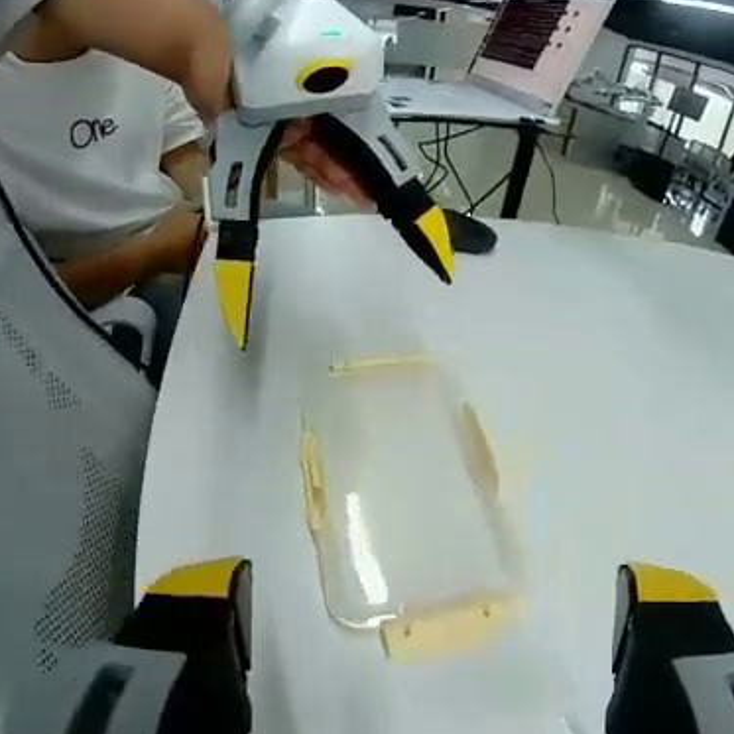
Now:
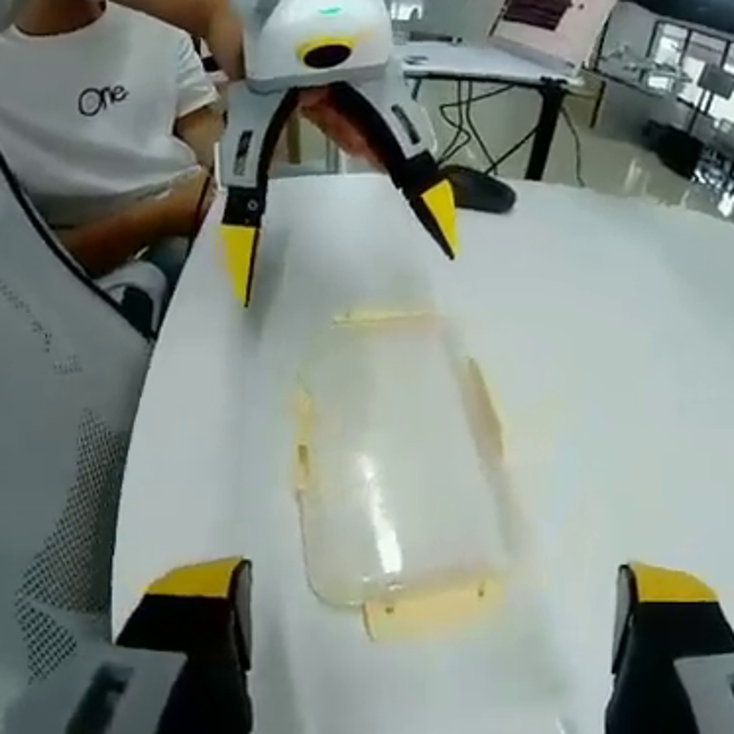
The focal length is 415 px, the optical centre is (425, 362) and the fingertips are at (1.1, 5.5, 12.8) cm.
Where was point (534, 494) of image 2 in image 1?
[529, 523]
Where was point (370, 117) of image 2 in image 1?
[357, 148]
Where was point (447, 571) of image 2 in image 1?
[455, 595]
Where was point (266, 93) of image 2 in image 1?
[255, 125]
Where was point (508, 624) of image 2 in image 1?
[514, 642]
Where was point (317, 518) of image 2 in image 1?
[333, 553]
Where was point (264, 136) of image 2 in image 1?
[255, 168]
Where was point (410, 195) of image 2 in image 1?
[400, 225]
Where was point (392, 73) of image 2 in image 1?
[376, 104]
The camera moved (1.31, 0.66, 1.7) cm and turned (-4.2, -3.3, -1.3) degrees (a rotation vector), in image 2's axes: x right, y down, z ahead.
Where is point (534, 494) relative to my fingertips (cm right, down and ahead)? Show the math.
Same point in image 1: (529, 523)
Lens distortion: too large to triangulate
Depth by eye: about 21.5 cm
Right of the camera: about 6.0 cm
Down from the camera: about 7.3 cm
Offset = (right, down, depth) - fingertips = (6.0, 7.3, 21.5) - (1.1, 5.5, 12.8) = (4.9, 1.8, 8.7) cm
Between the fingers? no
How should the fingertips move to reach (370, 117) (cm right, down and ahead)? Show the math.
Same point in image 1: (357, 148)
Lens distortion: too large to triangulate
Depth by eye: about 21.6 cm
Right of the camera: about -3.2 cm
Down from the camera: about -14.7 cm
Offset = (right, down, depth) - fingertips = (-3.2, -14.7, 21.6) - (1.1, 5.5, 12.8) = (-4.3, -20.2, 8.8) cm
Between the fingers? no
